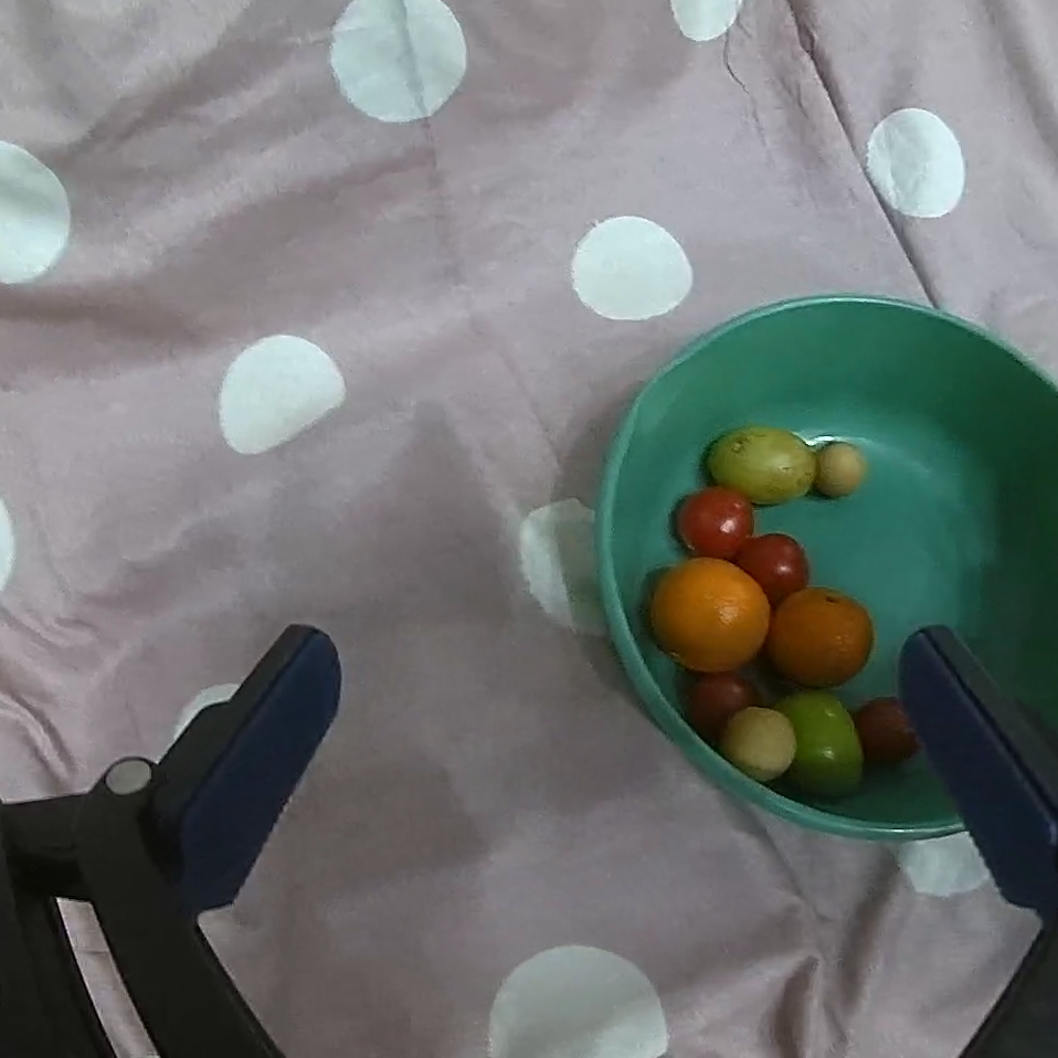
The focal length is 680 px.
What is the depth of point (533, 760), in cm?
23.9
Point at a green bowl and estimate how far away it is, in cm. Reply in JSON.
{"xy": [990, 518], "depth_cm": 28.2}
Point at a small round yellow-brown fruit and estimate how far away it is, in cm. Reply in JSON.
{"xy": [836, 463], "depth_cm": 28.8}
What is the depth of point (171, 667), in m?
0.26
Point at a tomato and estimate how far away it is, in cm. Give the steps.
Pixel: (713, 518)
Edges: (676, 516), (752, 528)
Apparent span = √((752 − 676)² + (528 − 516)²) = 77 px
Real span ≈ 3.2 cm
Distance = focal length × real span ÷ apparent span = 680 × 3.2 ÷ 77 = 28.3 cm
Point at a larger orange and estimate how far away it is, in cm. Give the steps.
Pixel: (708, 607)
Edges: (666, 572), (751, 657)
Apparent span = √((751 − 666)² + (657 − 572)²) = 120 px
Real span ≈ 4.4 cm
Distance = focal length × real span ÷ apparent span = 680 × 4.4 ÷ 120 = 24.9 cm
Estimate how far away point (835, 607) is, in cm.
23.8
